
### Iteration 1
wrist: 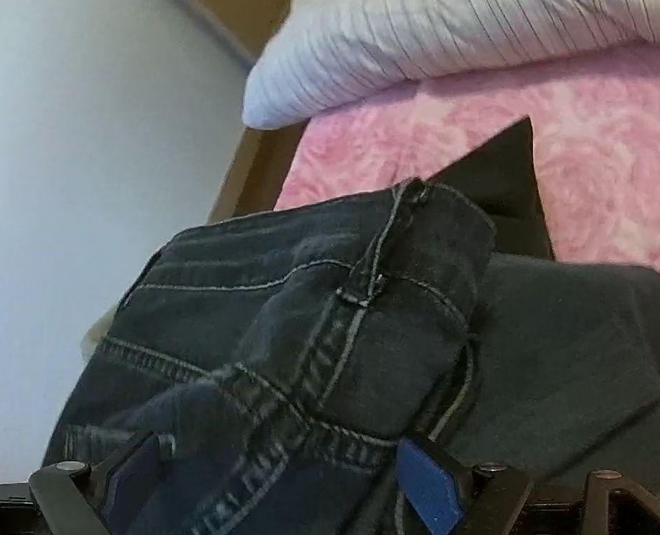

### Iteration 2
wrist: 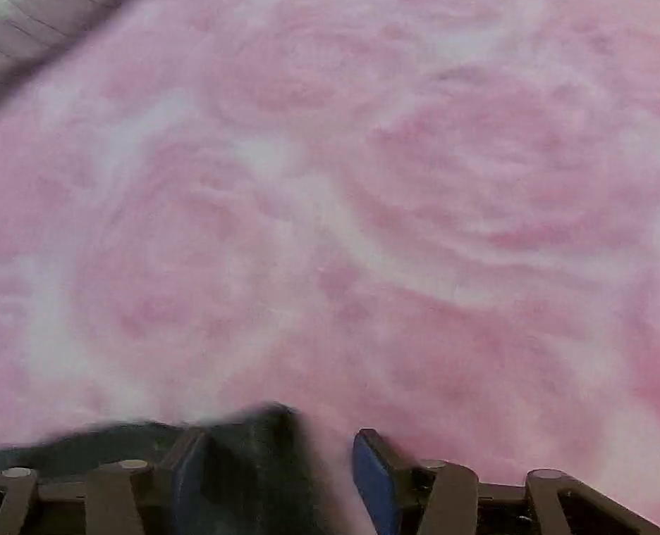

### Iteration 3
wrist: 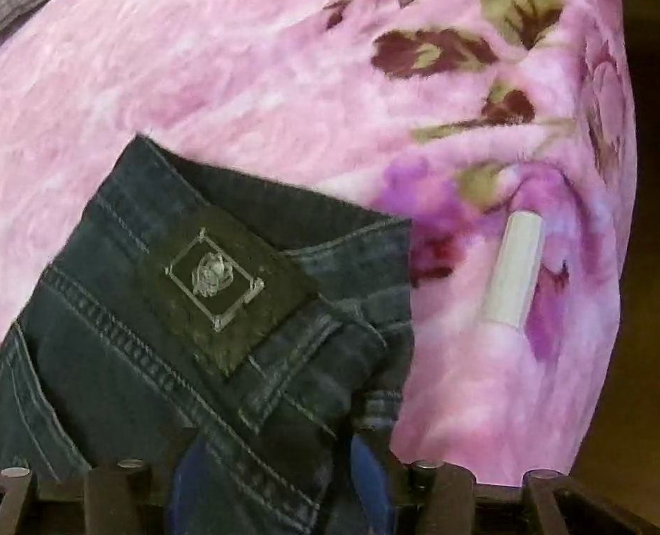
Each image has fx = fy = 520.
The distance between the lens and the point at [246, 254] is 24 centimetres.
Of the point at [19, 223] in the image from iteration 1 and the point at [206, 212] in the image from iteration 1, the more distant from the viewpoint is the point at [206, 212] in the image from iteration 1.
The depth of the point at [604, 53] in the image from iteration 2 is 19 centimetres.
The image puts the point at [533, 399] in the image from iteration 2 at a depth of 13 centimetres.
